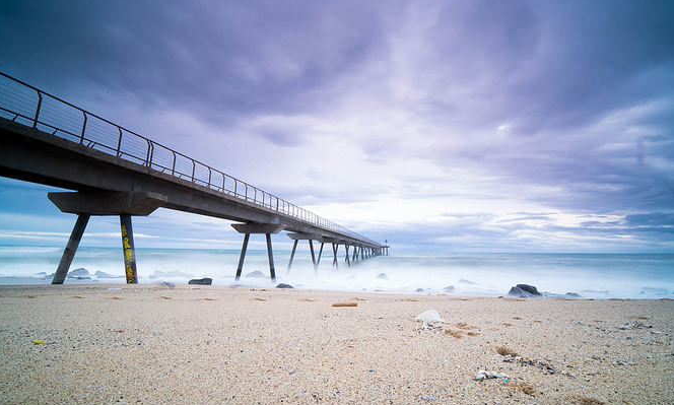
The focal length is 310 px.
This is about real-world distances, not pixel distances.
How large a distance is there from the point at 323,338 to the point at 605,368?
2790mm

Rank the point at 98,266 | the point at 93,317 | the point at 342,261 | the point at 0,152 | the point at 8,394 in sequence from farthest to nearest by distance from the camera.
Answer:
the point at 342,261 > the point at 98,266 > the point at 0,152 > the point at 93,317 > the point at 8,394

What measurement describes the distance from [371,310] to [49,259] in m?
49.5

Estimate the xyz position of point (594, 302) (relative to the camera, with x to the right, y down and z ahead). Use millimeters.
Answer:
(7152, 2802, 8151)

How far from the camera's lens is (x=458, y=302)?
299 inches

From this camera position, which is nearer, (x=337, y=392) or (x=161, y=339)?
(x=337, y=392)

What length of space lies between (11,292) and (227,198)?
9832 millimetres

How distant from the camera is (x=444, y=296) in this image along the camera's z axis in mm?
10048

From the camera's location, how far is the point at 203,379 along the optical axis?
8.09 ft

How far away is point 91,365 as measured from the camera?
2.74 m

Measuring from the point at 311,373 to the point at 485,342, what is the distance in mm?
2175

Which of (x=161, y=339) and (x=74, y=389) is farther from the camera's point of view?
(x=161, y=339)

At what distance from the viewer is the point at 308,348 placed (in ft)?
10.7

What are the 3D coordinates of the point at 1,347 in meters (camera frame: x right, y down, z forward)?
(-3.18, 1.38, 3.17)

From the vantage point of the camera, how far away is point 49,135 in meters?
9.31

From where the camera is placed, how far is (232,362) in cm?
284

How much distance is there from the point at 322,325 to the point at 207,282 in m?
13.8

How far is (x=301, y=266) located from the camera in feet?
163

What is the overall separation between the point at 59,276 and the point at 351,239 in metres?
38.5

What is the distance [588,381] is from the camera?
95.3 inches

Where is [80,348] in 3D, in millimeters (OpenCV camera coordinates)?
(-2488, 1430, 3199)

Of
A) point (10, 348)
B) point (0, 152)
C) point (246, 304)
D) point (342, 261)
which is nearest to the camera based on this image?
point (10, 348)
